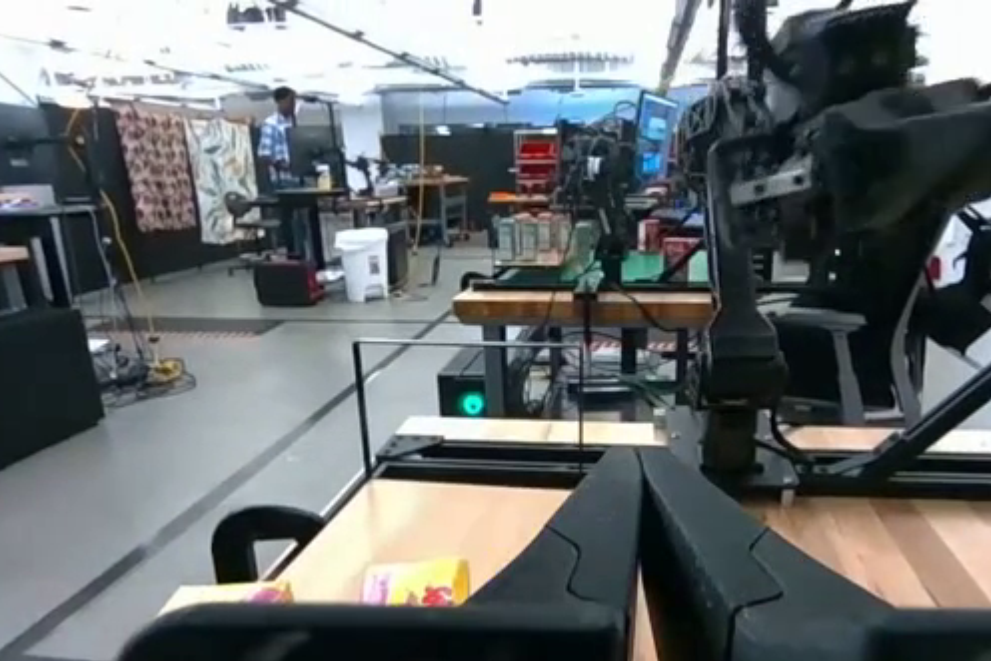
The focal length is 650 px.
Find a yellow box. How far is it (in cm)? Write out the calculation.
Position in the image: (416, 582)
Edge pixels: (364, 582), (468, 582)
Apparent span = 468 - 364 = 104 px
Physical span ≈ 4.2 cm
Distance from the camera = focal length * physical span / apparent span = 650 * 4.2 / 104 = 26.2 cm
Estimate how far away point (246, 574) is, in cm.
55.4
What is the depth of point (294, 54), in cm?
510.3
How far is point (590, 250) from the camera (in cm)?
194.4
